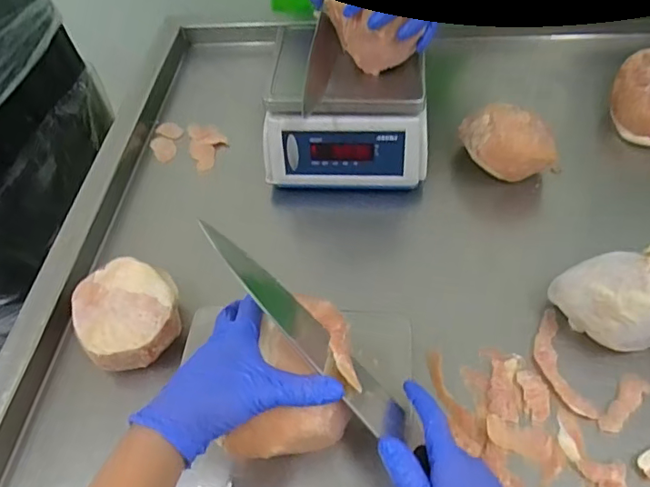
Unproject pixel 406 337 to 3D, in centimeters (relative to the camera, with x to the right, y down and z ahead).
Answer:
(8.1, 9.4, 52.9)

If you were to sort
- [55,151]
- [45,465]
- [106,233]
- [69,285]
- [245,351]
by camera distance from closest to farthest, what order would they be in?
[245,351] → [45,465] → [69,285] → [106,233] → [55,151]

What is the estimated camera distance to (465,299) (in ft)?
2.197

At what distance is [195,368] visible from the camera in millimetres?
377

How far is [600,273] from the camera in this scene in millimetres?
575

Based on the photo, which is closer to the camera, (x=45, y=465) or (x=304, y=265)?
(x=45, y=465)

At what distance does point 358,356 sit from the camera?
51.4 centimetres

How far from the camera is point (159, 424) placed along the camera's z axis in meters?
0.333

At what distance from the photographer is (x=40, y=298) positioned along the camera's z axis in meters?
0.649

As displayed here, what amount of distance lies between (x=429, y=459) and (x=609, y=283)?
0.301 m

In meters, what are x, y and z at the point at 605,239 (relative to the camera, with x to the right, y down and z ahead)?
(0.460, -0.007, 0.870)

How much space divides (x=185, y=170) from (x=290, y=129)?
0.208 m

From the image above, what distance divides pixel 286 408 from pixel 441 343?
0.303m

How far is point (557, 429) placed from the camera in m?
0.568

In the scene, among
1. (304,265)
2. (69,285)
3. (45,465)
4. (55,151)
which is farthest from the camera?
(55,151)

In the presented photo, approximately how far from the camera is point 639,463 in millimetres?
534

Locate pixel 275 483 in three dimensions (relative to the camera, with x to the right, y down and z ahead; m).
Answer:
(-0.042, 0.207, 0.457)

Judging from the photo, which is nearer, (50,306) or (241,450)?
(241,450)

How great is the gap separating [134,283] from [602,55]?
2.813 ft

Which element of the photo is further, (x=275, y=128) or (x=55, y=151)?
(x=55, y=151)

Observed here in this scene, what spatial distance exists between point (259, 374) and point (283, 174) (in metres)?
0.435

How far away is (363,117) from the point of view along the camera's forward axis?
2.303 ft

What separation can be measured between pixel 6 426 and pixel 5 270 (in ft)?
1.721
